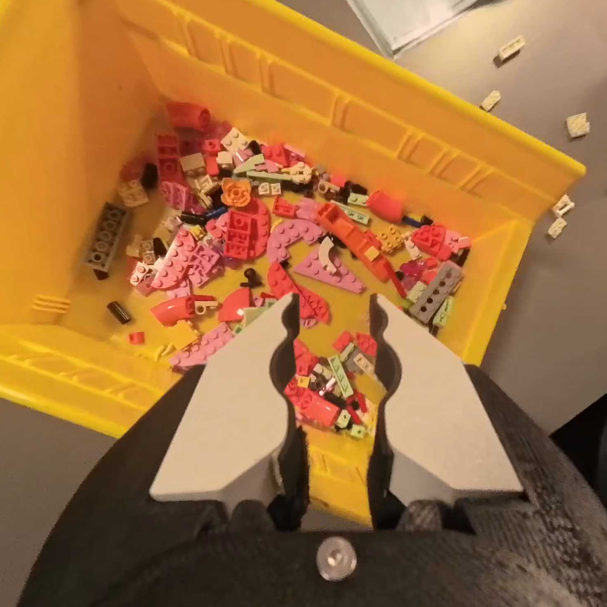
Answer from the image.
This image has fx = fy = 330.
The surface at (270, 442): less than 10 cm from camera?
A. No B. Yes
B
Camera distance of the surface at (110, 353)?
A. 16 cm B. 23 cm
B
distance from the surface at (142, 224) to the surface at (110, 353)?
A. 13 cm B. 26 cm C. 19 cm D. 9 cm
D
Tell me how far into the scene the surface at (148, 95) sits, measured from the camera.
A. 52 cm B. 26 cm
B
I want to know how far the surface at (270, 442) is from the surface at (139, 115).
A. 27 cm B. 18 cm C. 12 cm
A
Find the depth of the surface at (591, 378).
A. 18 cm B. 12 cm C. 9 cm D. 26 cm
D
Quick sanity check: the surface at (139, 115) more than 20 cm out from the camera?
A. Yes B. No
A
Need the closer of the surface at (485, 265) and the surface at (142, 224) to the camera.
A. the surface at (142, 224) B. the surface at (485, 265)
B
